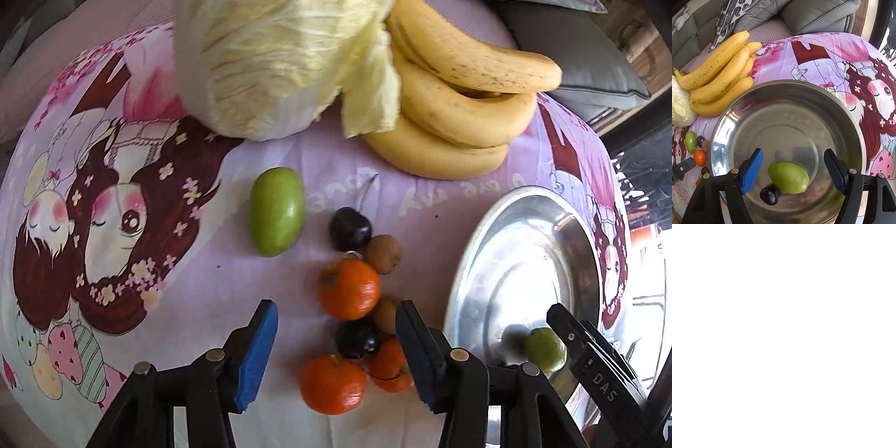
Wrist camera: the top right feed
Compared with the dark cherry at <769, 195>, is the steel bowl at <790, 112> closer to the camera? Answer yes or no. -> No.
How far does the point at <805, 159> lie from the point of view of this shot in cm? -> Approx. 13.8 centimetres.
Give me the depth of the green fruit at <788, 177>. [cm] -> Approx. 10.6 centimetres.
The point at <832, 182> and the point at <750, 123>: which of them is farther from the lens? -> The point at <750, 123>.
